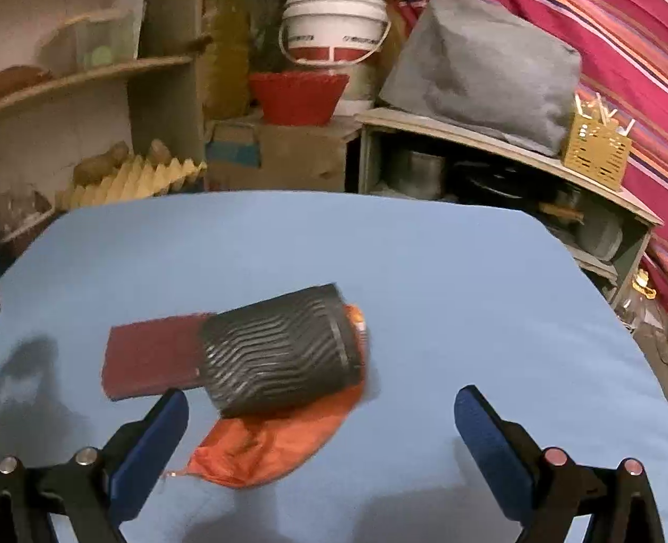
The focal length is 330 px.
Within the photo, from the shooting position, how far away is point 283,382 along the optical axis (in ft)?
0.447

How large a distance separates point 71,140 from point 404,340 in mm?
836

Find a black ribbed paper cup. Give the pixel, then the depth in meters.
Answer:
(278, 350), 0.140 meters

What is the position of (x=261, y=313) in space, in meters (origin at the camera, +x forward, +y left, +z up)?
(0.157, 0.036, -0.021)

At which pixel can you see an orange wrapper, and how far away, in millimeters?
[265,447], 142 millimeters

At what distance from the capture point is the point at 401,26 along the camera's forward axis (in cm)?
78.7

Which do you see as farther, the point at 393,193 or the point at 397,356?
the point at 393,193

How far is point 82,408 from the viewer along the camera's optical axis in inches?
5.86

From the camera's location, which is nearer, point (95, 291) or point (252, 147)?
point (95, 291)

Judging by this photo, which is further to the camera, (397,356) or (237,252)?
(237,252)

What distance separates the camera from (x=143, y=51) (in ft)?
1.785

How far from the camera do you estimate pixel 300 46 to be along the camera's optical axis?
747 millimetres

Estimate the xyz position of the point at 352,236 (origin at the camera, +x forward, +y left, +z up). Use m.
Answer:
(0.323, -0.018, 0.034)

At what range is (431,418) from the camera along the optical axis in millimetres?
170

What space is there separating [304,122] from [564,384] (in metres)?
0.683

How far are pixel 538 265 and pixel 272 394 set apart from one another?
0.316 m

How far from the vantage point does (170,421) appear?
0.084m

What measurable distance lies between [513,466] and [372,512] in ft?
0.311

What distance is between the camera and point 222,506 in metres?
0.121
